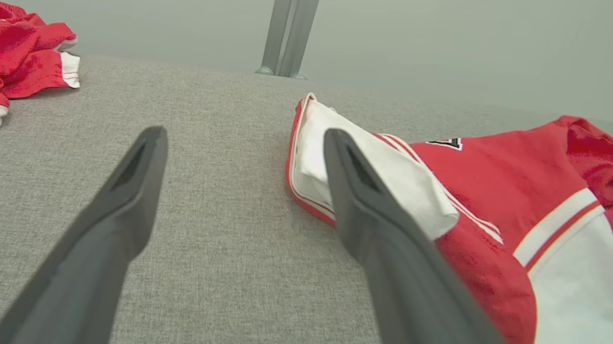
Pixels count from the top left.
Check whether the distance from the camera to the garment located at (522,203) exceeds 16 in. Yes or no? No.
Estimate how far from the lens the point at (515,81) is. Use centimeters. It's about 90.8 cm away.
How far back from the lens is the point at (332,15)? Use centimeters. The depth is 71.7 cm.
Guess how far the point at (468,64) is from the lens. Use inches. Roughly 33.6 in.
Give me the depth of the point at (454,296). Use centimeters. 7.0 cm, roughly.
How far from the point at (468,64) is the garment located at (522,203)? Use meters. Somewhere around 0.649 m.
